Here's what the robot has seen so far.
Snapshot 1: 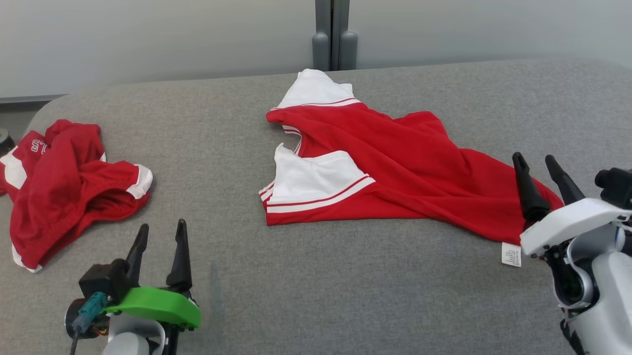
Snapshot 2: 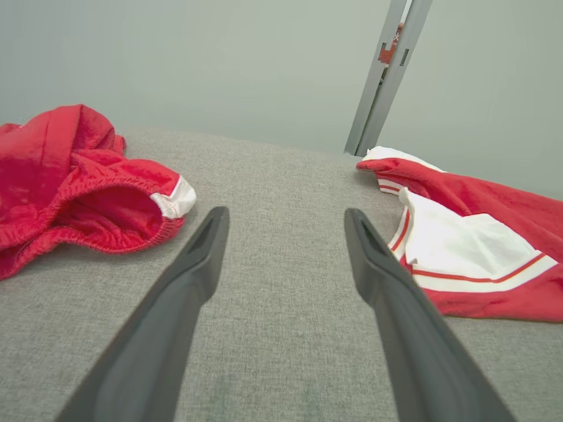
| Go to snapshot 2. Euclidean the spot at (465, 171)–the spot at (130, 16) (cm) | 89 |
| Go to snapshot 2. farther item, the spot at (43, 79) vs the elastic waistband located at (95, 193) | spot at (43, 79) |
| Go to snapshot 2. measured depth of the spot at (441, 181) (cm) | 31 |
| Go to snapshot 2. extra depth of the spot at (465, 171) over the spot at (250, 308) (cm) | 58 |
